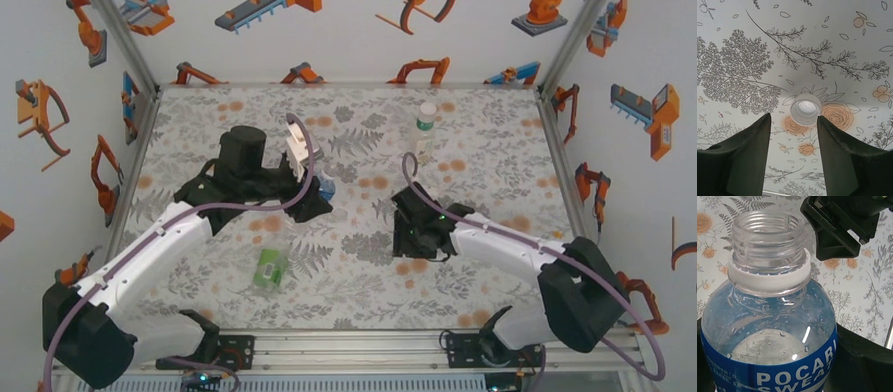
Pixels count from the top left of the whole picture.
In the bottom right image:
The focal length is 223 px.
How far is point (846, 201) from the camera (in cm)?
25.8
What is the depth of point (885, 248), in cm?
41.4
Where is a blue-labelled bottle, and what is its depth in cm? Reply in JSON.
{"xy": [767, 336], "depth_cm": 8.3}
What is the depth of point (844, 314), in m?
0.37
